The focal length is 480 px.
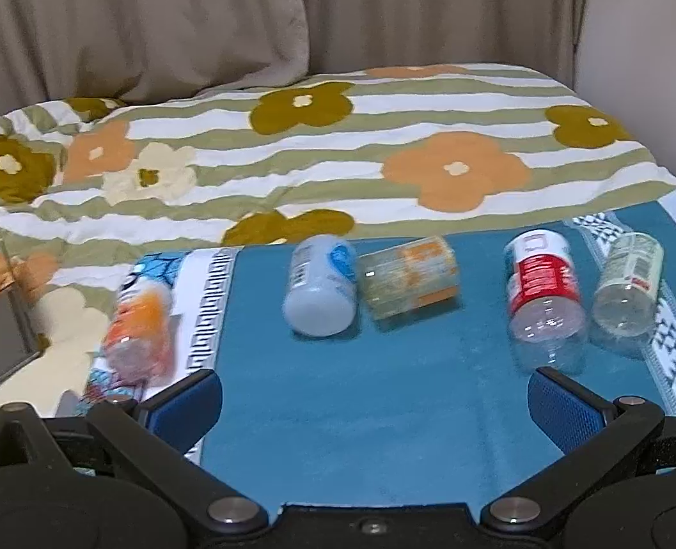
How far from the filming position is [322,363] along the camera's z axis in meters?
0.409

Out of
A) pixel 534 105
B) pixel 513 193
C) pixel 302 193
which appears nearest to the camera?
pixel 513 193

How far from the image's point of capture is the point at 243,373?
16.10 inches

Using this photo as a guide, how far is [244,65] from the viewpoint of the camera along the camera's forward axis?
1.347 metres

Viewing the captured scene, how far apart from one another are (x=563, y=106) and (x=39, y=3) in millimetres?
1601

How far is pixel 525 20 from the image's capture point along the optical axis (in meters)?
1.337

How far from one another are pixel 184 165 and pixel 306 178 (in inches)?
12.86

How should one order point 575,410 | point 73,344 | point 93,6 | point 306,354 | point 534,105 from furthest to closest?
point 93,6, point 534,105, point 73,344, point 306,354, point 575,410

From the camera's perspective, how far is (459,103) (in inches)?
43.86

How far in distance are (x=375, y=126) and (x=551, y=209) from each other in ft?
1.499

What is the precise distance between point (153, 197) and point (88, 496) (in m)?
1.017

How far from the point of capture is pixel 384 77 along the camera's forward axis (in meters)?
1.239

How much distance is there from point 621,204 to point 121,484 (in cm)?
87.2

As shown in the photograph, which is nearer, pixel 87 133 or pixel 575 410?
pixel 575 410

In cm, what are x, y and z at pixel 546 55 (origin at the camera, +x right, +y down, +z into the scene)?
(69.3, -74.2, 137.8)

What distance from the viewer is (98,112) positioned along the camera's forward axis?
137.2cm

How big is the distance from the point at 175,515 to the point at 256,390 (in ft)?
1.131

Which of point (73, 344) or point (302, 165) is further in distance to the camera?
point (302, 165)

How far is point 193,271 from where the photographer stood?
510 mm

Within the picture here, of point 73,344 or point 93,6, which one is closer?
point 73,344

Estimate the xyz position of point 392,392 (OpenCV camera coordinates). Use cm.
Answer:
(4.3, 9.7, 38.1)

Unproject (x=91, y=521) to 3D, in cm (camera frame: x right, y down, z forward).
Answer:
(-3.6, 3.5, 5.5)

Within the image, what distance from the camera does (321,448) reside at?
35.2 cm
